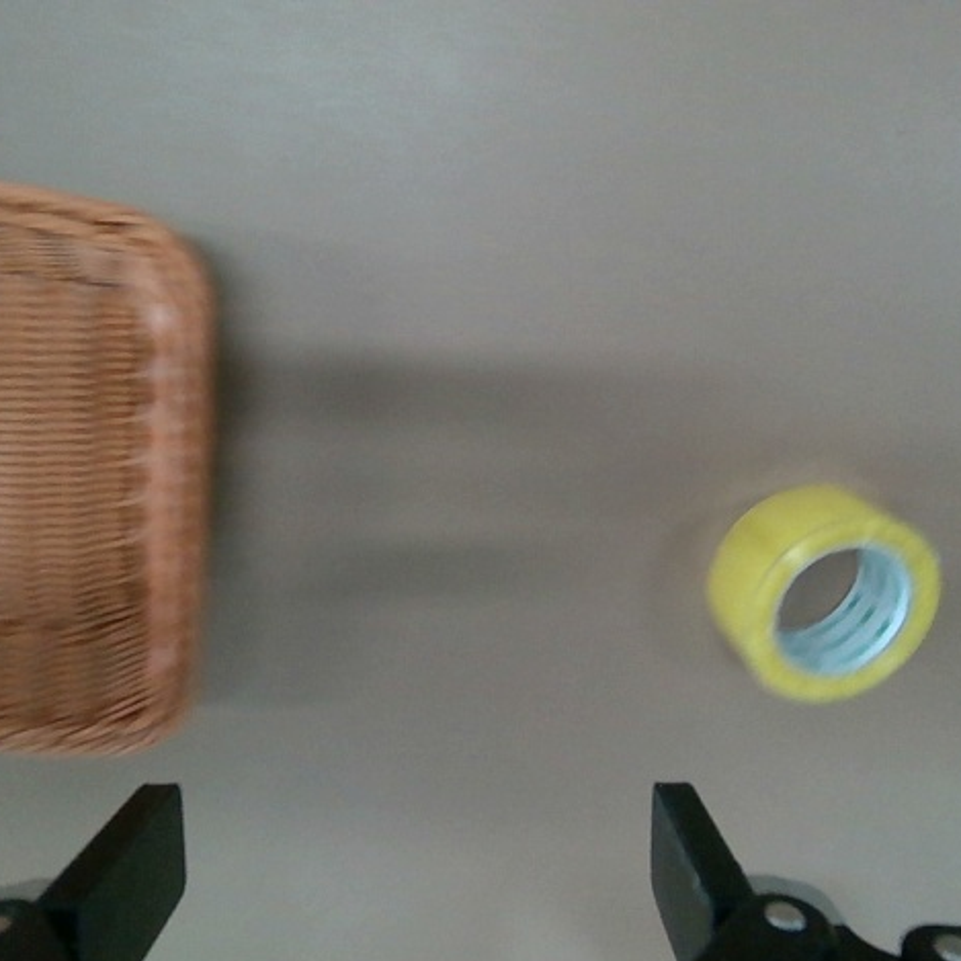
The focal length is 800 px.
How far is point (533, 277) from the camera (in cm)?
37.6
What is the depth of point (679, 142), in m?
0.362
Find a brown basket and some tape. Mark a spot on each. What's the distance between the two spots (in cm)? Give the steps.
Brown basket: pixel (9, 357), depth ≈ 35.2 cm
Tape: pixel (824, 660), depth ≈ 43.7 cm
Offset across the image ≈ 43.0 cm
Depth offset = 43.7 − 35.2 = 8.5 cm
Straight-line distance = √(offset across the image² + depth offset²) = √(43.0² + 8.5²) = 43.8 cm
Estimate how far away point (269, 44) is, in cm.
32.5
